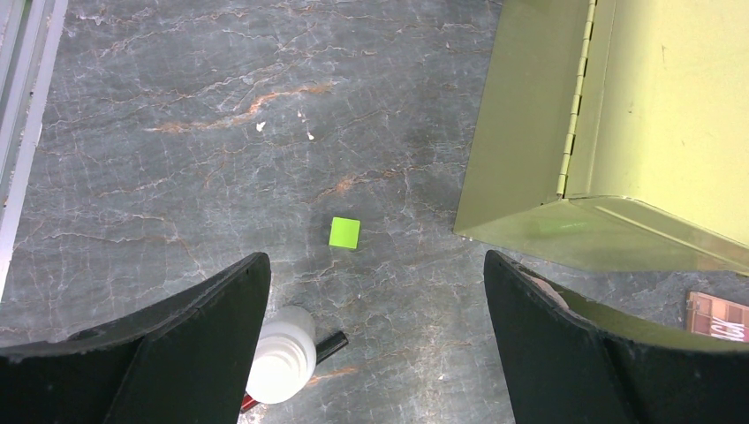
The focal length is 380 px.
| the small green cube at column 344, row 230 forward separation from the gripper tips along the tool axis | 120 mm |
| the white bottle at column 284, row 361 from gripper fingertips | 87 mm |
| the small green cube at column 344, row 230 offset left or right of the jaws | left: 28 mm |
